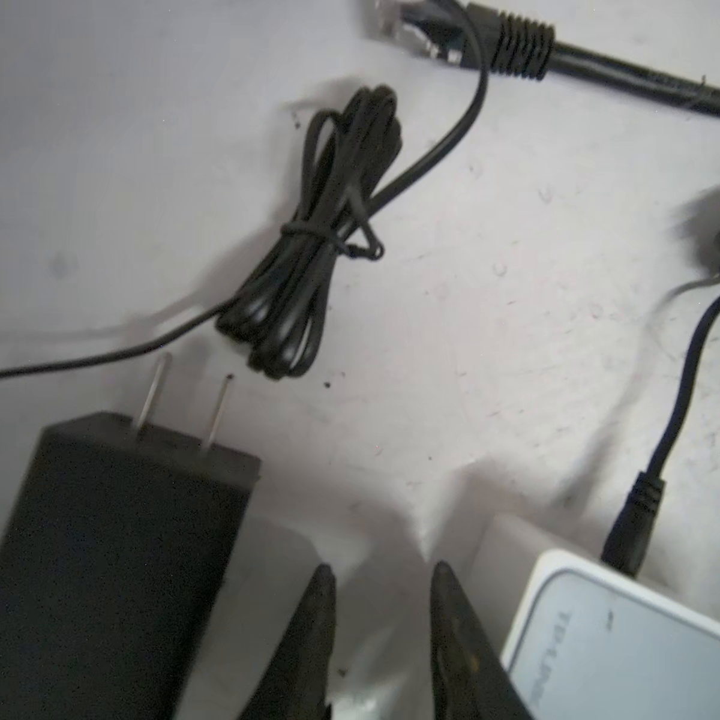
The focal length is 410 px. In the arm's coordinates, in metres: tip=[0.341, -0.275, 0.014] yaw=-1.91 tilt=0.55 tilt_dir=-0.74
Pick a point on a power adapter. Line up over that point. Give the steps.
Power adapter: pixel (105, 576)
Where the gripper would land: (373, 575)
Error right in the picture: about -0.049 m
Error up in the picture: about 0.017 m
Picture right, in the arm's axes = (cos(yaw), sin(yaw)) = (cos(-1.91), sin(-1.91)) = (-0.333, -0.943)
Picture up, in the arm's axes = (-sin(yaw), cos(yaw)) = (0.943, -0.333)
Move = error right * picture right + error up * picture up = -0.049 * (-0.333, -0.943) + 0.017 * (0.943, -0.333) = (0.032, 0.041) m
Goal = tip + move = (0.341, -0.275) + (0.032, 0.041) = (0.373, -0.234) m
Distance to move = sqrt(0.032^2 + 0.041^2) = 0.052 m
Already lined up (within 0.02 m)? 0.052 >= 0.02, so no
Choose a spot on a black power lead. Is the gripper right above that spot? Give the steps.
Black power lead: pixel (273, 313)
Where the gripper would land: (373, 575)
Error right in the picture: about -0.024 m
Error up in the picture: about 0.057 m
Picture right, in the arm's axes = (cos(yaw), sin(yaw)) = (cos(-1.91), sin(-1.91)) = (-0.333, -0.943)
Picture up, in the arm's axes = (-sin(yaw), cos(yaw)) = (0.943, -0.333)
Move = error right * picture right + error up * picture up = -0.024 * (-0.333, -0.943) + 0.057 * (0.943, -0.333) = (0.062, 0.004) m
Goal = tip + move = (0.341, -0.275) + (0.062, 0.004) = (0.403, -0.271) m
Distance to move = sqrt(0.062^2 + 0.004^2) = 0.062 m
Lined up (within 0.02 m)? 0.062 >= 0.02, so no
